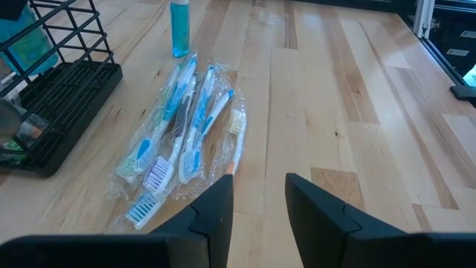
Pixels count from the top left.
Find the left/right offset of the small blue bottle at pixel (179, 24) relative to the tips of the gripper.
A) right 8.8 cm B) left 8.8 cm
B
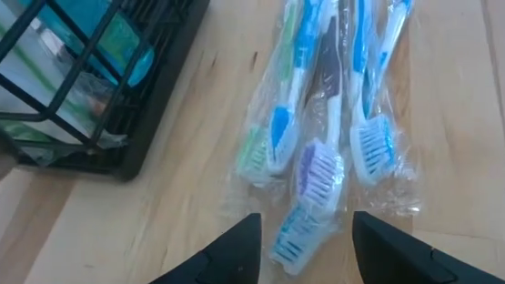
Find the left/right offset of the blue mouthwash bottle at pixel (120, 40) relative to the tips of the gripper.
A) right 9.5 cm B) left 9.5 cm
B
